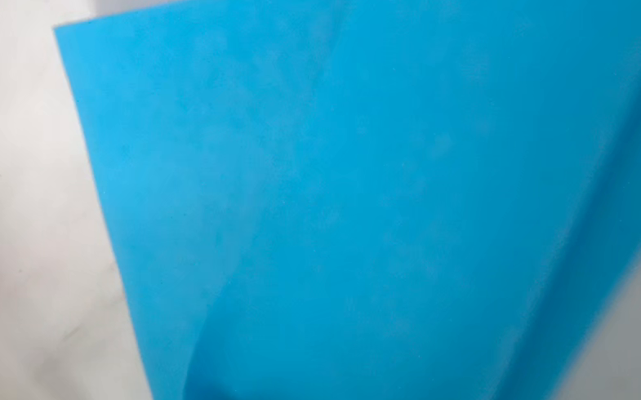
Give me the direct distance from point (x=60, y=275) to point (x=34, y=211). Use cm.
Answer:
1.4
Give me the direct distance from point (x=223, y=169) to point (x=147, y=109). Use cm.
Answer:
1.5
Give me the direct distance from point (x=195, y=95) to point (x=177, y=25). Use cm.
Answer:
0.8
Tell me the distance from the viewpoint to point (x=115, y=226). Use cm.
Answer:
8.7
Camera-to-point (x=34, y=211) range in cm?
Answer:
10.3
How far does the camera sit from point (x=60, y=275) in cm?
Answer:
10.5
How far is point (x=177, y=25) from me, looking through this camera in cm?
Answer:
6.6
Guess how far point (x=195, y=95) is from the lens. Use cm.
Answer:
6.8
